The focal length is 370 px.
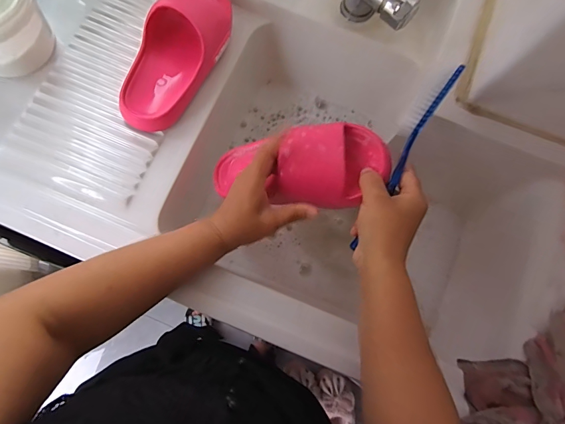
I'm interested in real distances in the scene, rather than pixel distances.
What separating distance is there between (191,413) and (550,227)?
1.606ft

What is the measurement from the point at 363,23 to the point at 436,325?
1.546 feet

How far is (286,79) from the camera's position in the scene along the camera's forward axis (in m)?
0.664

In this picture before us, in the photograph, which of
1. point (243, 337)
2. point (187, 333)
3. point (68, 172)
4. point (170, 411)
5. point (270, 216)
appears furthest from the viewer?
point (243, 337)

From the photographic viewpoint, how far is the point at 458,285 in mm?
591

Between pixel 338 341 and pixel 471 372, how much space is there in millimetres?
163

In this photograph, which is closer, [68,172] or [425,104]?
[425,104]

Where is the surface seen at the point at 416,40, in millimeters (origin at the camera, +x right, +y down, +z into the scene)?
(194, -250, 555)

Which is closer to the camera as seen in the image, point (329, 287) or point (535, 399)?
point (535, 399)

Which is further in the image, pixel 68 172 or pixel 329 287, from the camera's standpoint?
pixel 68 172

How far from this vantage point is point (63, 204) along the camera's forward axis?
2.573 ft

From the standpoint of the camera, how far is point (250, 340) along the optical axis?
1.228 m

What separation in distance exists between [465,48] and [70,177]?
75.8 centimetres

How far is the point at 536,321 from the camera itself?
17.93 inches

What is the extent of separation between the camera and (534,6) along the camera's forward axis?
410 mm

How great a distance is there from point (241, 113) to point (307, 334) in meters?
0.380

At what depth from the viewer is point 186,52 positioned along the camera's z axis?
0.517m

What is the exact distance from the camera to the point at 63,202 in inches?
30.83

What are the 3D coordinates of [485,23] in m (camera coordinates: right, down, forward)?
(0.275, -0.256, 0.526)

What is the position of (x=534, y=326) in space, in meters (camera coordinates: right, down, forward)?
(0.293, 0.134, 0.454)

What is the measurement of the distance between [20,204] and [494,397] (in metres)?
0.861

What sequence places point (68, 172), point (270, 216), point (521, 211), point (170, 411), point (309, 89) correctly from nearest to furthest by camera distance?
point (170, 411), point (270, 216), point (521, 211), point (309, 89), point (68, 172)

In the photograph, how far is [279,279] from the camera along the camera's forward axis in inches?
23.20
